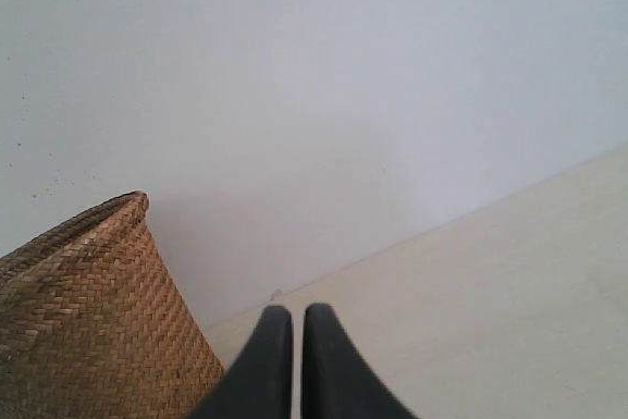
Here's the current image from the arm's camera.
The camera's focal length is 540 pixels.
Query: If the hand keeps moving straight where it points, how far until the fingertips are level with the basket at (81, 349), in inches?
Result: approx. 11.9 in
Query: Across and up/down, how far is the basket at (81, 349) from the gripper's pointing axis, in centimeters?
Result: left by 18.9 cm and down by 22.1 cm
